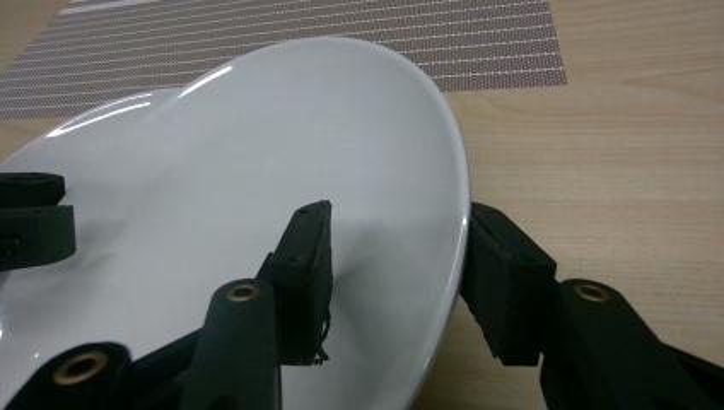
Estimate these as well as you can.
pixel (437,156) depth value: 105 mm
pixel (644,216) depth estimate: 145 mm
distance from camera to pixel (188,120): 192 mm
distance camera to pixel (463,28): 229 mm
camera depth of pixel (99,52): 313 mm
